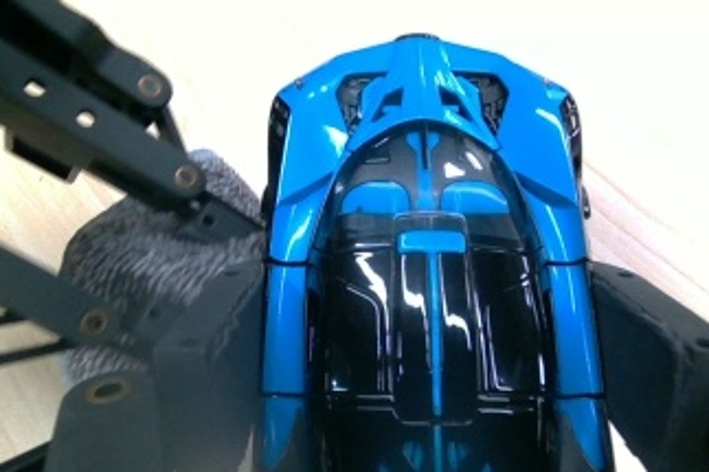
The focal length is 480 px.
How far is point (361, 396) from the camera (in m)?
0.076
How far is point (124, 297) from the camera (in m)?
0.108
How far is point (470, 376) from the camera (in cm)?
7.5
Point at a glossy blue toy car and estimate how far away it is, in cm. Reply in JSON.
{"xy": [435, 426], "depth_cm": 7.4}
